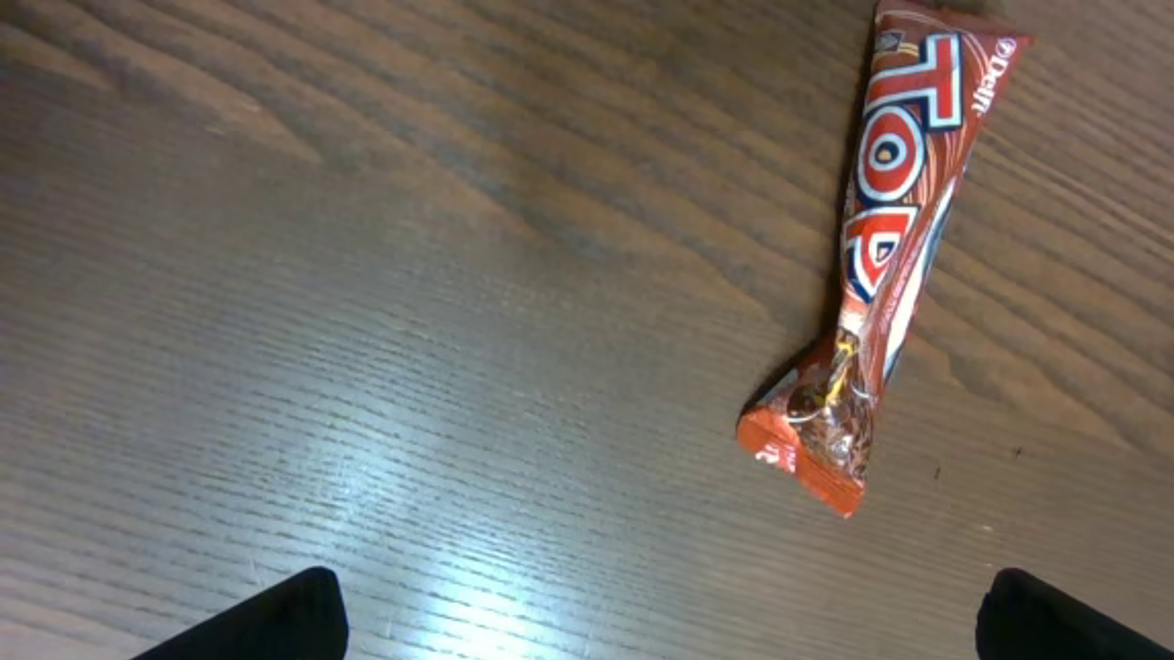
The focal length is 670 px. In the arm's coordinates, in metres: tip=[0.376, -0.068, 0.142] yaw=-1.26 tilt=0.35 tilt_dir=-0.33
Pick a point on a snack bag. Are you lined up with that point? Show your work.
Snack bag: at (945, 54)
Spot straight below the gripper: (567, 390)
Offset right in the picture ≈ 0.121 m
Offset up in the picture ≈ 0.115 m
Picture right, in the arm's axes = (cos(yaw), sin(yaw)) = (cos(-1.26), sin(-1.26)) = (0.306, -0.952)
Picture up, in the arm's axes = (-sin(yaw), cos(yaw)) = (0.952, 0.306)
Move = offset right × picture right + offset up × picture up = 0.121 × (0.306, -0.952) + 0.115 × (0.952, 0.306) = (0.147, -0.080) m
Target = tip + move = (0.376, -0.068) + (0.147, -0.080) = (0.523, -0.148) m
Length of the move = √(0.147² + (-0.080)²) = 0.167 m
Lined up (within 0.02 m)? 0.167 ≥ 0.02, so no
